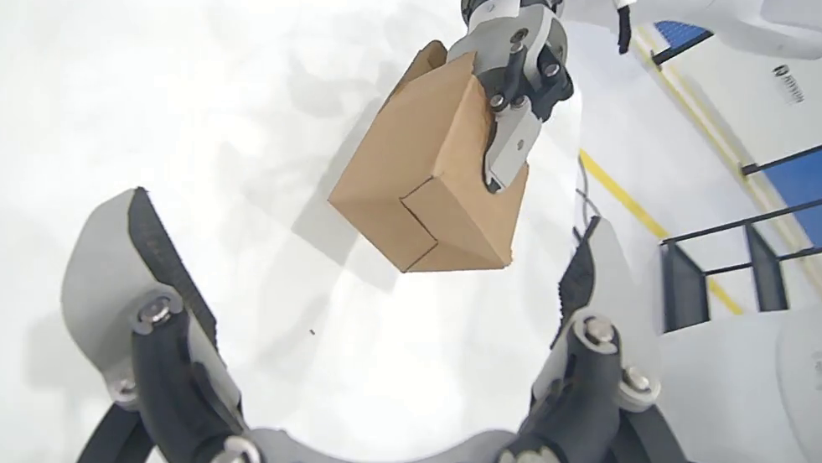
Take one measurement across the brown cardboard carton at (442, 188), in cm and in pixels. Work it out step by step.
Real size ≈ 10.9 cm
Edges: (397, 267), (489, 109)
Apparent size = √((489 − 397)² + (267 − 109)²) = 183 px
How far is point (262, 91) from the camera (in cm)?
32.3
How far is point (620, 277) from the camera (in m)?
0.100
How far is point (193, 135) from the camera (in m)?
0.278
